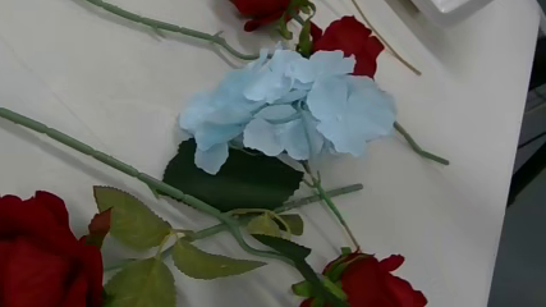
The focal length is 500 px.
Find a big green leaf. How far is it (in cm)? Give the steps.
Pixel: (131, 221)
Opposite edges: (95, 193), (159, 244)
Size in the image = √((159 - 95)² + (244 - 193)²) = 82 px
True size ≈ 5.1 cm
Distance = focal length × true size / size in the image = 500 × 5.1 / 82 = 31.1 cm
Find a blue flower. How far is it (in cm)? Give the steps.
Pixel: (284, 101)
Opposite edges: (179, 120), (384, 93)
Size in the image = √((384 - 179)² + (120 - 93)²) = 207 px
True size ≈ 15.1 cm
Distance = focal length × true size / size in the image = 500 × 15.1 / 207 = 36.5 cm
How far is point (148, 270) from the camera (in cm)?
28.6
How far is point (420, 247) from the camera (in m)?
0.465
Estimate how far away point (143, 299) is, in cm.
26.7
